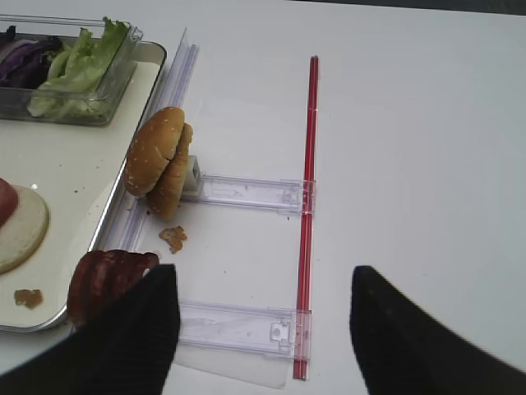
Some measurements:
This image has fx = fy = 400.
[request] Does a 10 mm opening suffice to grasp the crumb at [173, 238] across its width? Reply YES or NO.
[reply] NO
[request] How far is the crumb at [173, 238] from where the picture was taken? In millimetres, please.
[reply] Approximately 373 mm
